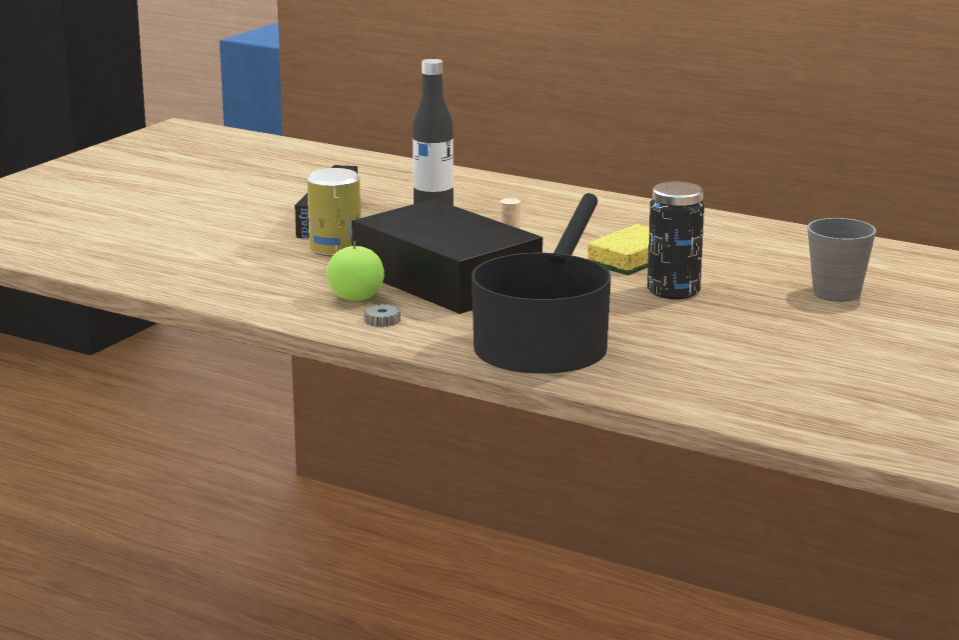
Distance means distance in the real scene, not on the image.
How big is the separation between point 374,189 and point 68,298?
0.578 metres

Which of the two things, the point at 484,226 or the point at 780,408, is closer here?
the point at 780,408

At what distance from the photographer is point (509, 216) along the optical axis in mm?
2625

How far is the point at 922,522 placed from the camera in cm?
317.1

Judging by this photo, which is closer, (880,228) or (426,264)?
(426,264)

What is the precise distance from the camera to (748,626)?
10.879ft

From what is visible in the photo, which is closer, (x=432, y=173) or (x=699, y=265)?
(x=699, y=265)

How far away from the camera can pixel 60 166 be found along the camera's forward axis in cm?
302.2

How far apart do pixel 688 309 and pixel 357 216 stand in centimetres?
50.2

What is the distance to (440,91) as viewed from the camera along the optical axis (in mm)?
2721

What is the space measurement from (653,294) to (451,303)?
27.6 centimetres

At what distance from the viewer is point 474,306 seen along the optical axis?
2248 millimetres

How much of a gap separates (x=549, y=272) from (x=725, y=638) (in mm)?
1181

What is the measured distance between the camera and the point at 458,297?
2.389 meters

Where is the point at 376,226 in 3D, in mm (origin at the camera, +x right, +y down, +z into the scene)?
(-140, -126, 2500)

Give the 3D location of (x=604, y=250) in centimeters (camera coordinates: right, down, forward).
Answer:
(17.3, -9.6, 254.7)

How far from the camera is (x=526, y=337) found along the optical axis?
219.6cm

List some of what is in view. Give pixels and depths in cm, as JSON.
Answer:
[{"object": "jar", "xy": [675, 240], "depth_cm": 241.0}, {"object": "cup", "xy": [839, 257], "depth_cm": 240.5}]
